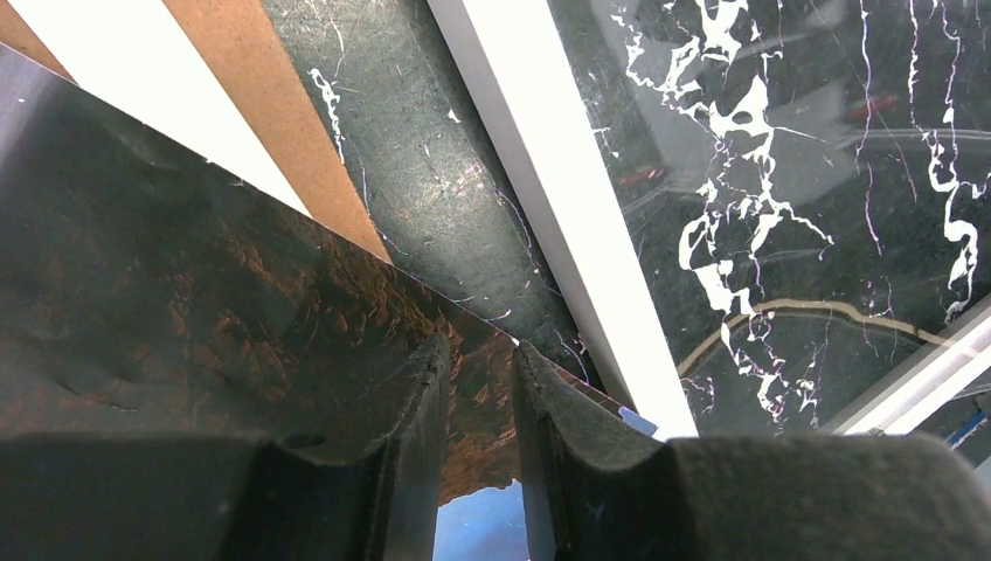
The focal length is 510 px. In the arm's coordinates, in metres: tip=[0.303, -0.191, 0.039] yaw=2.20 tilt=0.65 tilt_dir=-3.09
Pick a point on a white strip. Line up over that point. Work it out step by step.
White strip: pixel (152, 95)
Going straight down, the gripper lands at: (463, 329)
Offset right in the picture ≈ -0.073 m
Offset up in the picture ≈ 0.069 m
Picture right, in the arm's axes = (cos(yaw), sin(yaw)) = (cos(2.20), sin(2.20)) = (-0.589, 0.808)
Picture up, in the arm's axes = (-sin(yaw), cos(yaw)) = (-0.808, -0.589)
Move = offset right * picture right + offset up * picture up = -0.073 * (-0.589, 0.808) + 0.069 * (-0.808, -0.589) = (-0.013, -0.100) m
New position = tip + move = (0.303, -0.191) + (-0.013, -0.100) = (0.290, -0.291) m
Distance to move = sqrt((-0.013)^2 + (-0.100)^2) = 0.101 m
Lined up before the move (within 0.02 m)? 0.101 >= 0.02, so no
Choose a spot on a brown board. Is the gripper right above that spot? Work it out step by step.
Brown board: pixel (269, 105)
Going straight down, the gripper lands at: (463, 329)
Offset right in the picture ≈ -0.048 m
Offset up in the picture ≈ 0.067 m
Picture right, in the arm's axes = (cos(yaw), sin(yaw)) = (cos(2.20), sin(2.20)) = (-0.589, 0.808)
Picture up, in the arm's axes = (-sin(yaw), cos(yaw)) = (-0.808, -0.589)
Move = offset right * picture right + offset up * picture up = -0.048 * (-0.589, 0.808) + 0.067 * (-0.808, -0.589) = (-0.026, -0.078) m
New position = tip + move = (0.303, -0.191) + (-0.026, -0.078) = (0.277, -0.269) m
Distance to move = sqrt((-0.026)^2 + (-0.078)^2) = 0.082 m
Lined up (within 0.02 m)? 0.082 >= 0.02, so no
